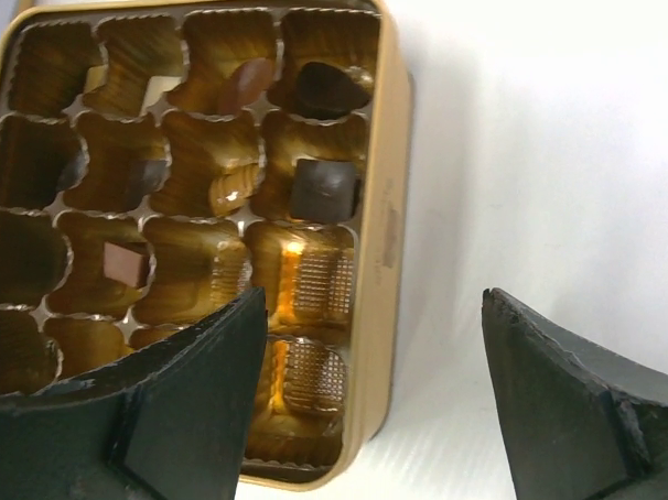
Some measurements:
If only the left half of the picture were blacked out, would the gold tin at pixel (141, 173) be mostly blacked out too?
Yes.

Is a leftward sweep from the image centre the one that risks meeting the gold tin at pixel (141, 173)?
Yes.

